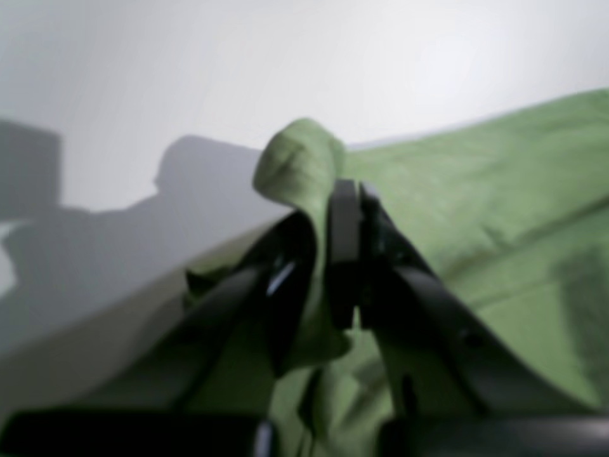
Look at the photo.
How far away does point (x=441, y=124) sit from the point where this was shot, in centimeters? 22.9 centimeters
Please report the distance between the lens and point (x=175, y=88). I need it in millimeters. 182 millimeters
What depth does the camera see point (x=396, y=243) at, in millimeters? 89 millimeters
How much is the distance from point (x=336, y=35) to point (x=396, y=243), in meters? 0.174 meters
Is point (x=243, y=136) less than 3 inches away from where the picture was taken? no
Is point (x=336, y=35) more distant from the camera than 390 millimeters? no
